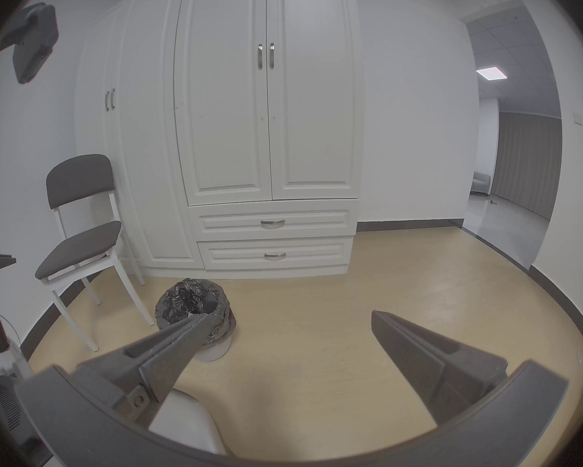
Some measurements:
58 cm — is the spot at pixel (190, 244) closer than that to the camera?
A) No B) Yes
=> A)
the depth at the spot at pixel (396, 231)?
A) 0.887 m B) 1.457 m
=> B)
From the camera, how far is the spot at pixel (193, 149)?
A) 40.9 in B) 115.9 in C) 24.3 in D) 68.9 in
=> C)
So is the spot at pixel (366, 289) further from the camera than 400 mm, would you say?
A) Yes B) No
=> A)
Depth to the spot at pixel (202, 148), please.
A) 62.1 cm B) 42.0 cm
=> A)
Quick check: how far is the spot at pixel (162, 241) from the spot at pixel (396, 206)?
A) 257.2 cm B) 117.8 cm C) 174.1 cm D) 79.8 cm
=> C)
